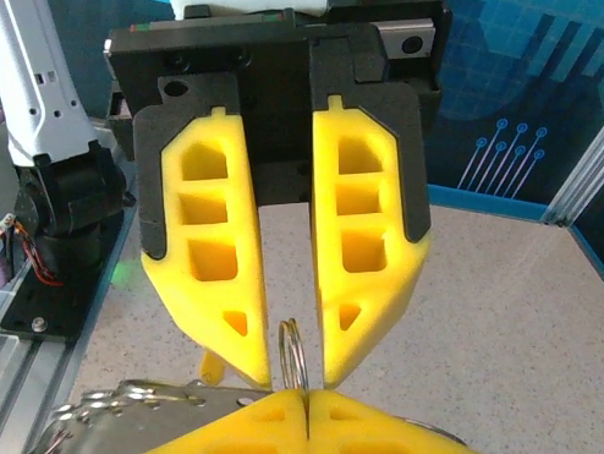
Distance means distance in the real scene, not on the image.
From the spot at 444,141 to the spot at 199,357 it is 55.5 cm.
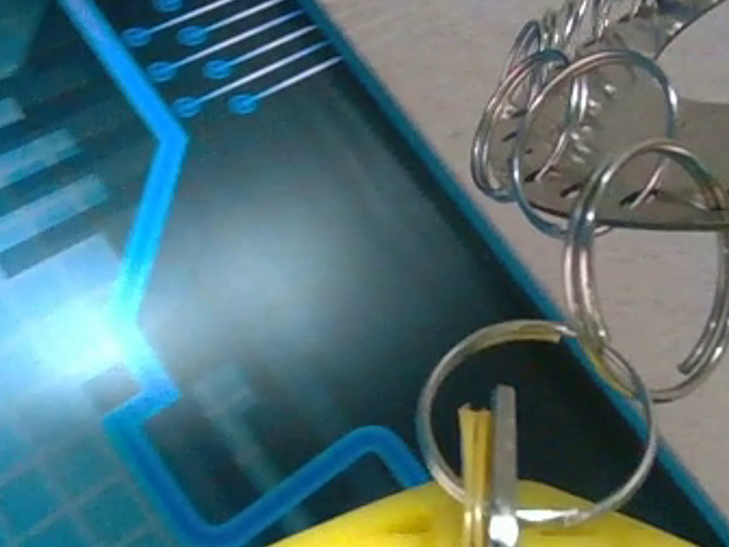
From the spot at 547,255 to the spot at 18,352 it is 36.0 cm.
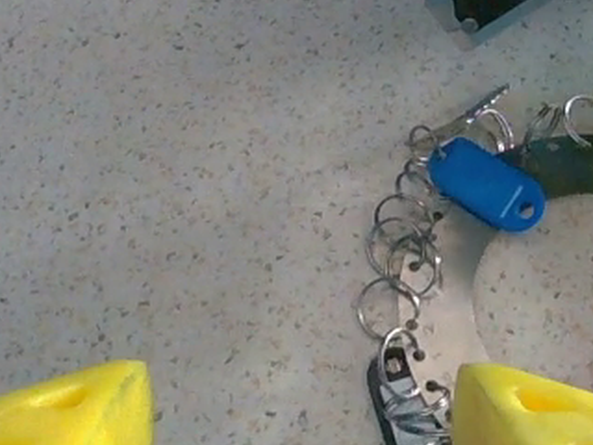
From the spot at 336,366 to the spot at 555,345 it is 7.7 cm.
